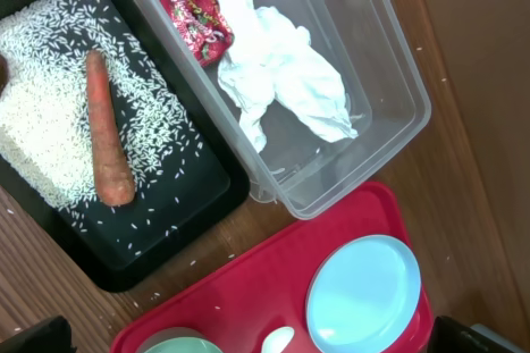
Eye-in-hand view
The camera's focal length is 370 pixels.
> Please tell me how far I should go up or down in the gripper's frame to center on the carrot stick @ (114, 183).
Down: 60 mm
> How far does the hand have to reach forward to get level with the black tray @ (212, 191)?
Approximately 309 mm
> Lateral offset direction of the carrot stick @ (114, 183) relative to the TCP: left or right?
Left
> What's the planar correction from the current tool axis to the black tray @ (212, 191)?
Left: 46 mm; down: 96 mm
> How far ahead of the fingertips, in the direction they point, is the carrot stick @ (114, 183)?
Approximately 245 mm
